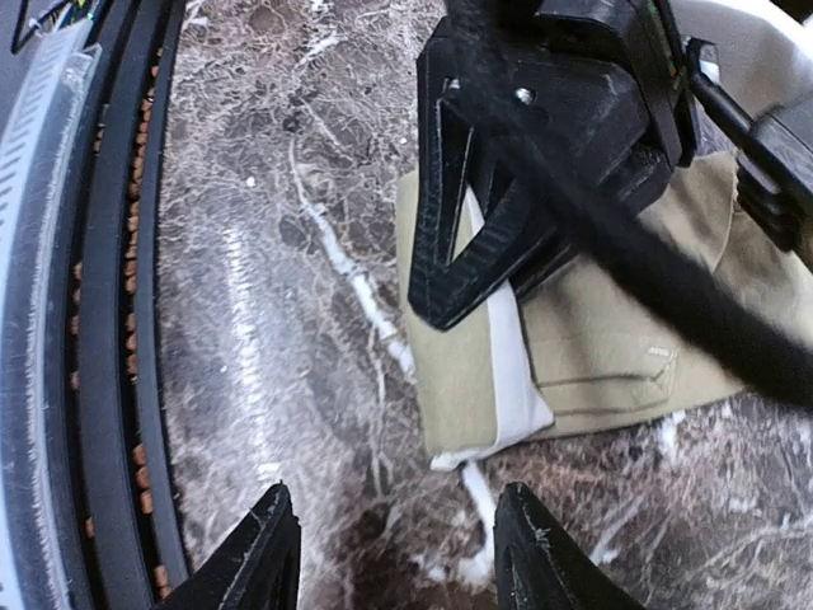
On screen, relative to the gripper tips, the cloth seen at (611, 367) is higher.
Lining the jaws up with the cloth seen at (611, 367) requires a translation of 6.8 cm right and 1.5 cm up.
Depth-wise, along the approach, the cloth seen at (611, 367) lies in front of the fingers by 4.2 cm.
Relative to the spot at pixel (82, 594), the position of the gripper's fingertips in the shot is higher.
